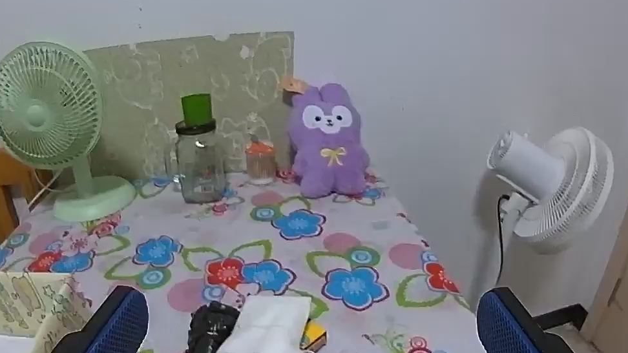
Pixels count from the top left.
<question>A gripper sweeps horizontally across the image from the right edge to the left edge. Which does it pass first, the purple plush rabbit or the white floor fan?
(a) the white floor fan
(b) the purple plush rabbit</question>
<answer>(a) the white floor fan</answer>
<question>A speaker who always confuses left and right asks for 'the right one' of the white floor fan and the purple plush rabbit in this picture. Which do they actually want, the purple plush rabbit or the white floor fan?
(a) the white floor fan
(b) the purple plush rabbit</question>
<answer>(b) the purple plush rabbit</answer>
